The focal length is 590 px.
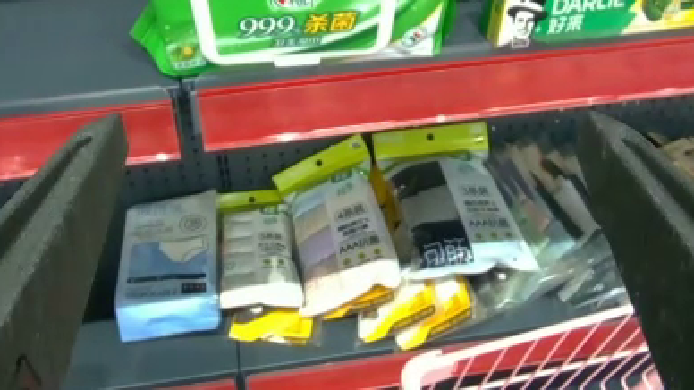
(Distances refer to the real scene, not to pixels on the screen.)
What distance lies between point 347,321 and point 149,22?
1.558 ft

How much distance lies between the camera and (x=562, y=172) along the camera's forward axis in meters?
0.876

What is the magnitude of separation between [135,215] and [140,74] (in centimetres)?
42.0

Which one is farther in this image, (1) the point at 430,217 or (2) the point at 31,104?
(1) the point at 430,217

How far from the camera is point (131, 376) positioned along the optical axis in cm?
67.8

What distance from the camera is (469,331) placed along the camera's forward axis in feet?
2.425

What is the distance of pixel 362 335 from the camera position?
0.726 m

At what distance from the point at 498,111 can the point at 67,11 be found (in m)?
0.330

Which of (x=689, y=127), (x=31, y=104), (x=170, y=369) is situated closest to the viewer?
(x=31, y=104)

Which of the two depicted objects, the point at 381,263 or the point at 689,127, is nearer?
the point at 381,263

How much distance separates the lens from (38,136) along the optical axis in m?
0.354

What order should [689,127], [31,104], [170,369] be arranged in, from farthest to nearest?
[689,127]
[170,369]
[31,104]

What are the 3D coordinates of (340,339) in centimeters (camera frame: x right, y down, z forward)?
(-0.8, 17.3, 72.9)

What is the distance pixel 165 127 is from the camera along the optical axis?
0.369 meters

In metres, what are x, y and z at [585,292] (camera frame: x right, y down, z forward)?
(0.313, 0.126, 0.810)

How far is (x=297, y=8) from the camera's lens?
0.327 m

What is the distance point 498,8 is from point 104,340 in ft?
1.905

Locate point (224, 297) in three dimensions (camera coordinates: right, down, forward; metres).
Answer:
(-0.146, 0.122, 0.707)

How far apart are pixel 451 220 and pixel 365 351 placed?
188 mm

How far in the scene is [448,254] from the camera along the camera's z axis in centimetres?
70.9

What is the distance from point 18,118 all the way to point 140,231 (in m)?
0.404

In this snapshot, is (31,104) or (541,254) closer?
(31,104)

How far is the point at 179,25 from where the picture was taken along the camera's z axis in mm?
331
